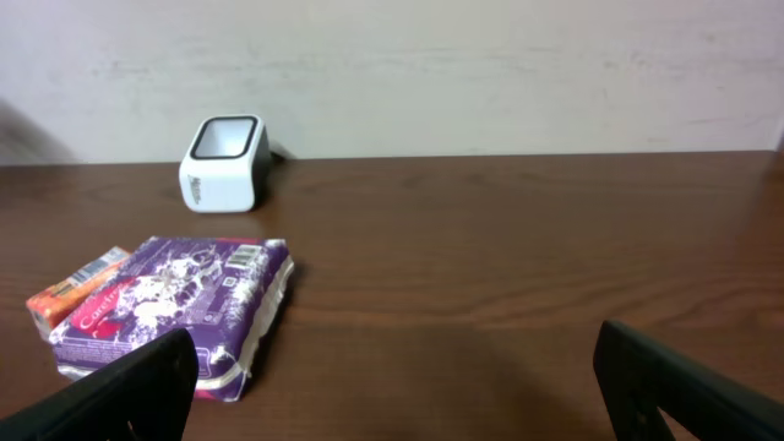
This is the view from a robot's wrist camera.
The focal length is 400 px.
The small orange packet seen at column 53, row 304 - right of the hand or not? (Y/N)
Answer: N.
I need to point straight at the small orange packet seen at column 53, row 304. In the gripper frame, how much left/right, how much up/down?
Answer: 24.2 cm left and 10.3 cm down.
